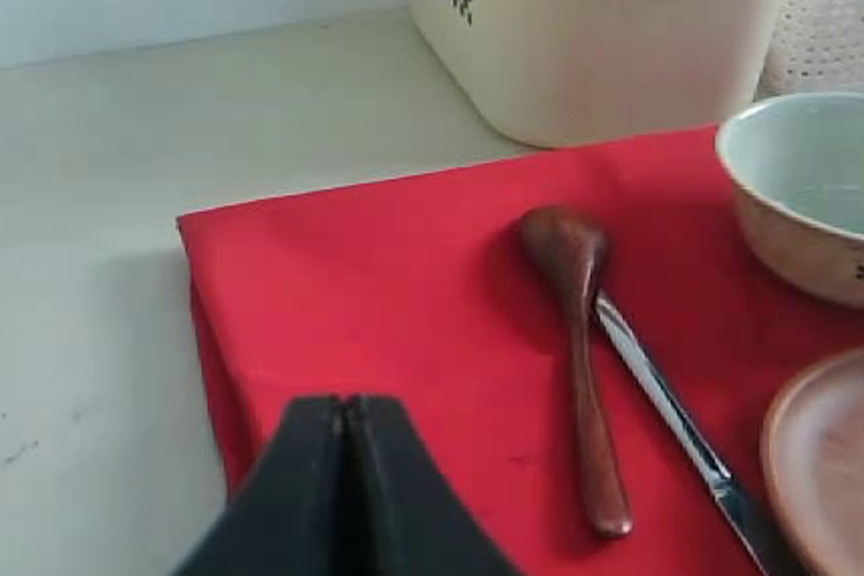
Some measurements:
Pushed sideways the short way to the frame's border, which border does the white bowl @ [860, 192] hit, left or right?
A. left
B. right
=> B
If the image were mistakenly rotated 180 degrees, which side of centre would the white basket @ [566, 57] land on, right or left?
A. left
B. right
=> A
